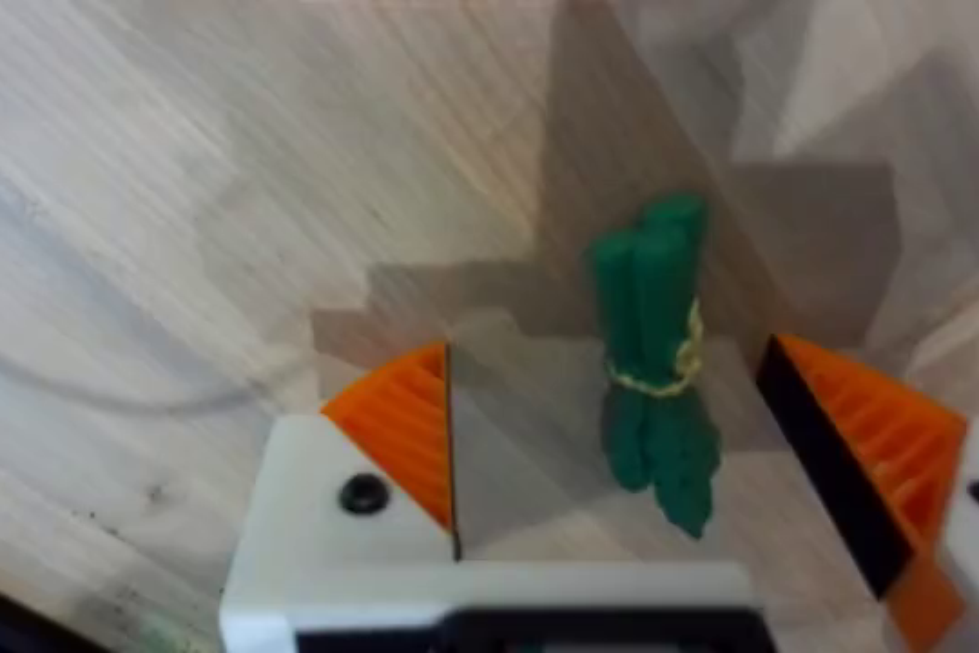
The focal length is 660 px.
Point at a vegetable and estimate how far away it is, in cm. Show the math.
Location: (655, 354)
Endpoints: (607, 370), (701, 364)
Size in the image = sqrt((701 - 607)^2 + (370 - 364)^2) = 94 px
Real size: about 2.5 cm
Depth = focal length * real size / size in the image = 660 * 2.5 / 94 = 17.6 cm
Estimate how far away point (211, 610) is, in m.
0.26
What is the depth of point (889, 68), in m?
0.16
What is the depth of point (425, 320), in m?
0.19
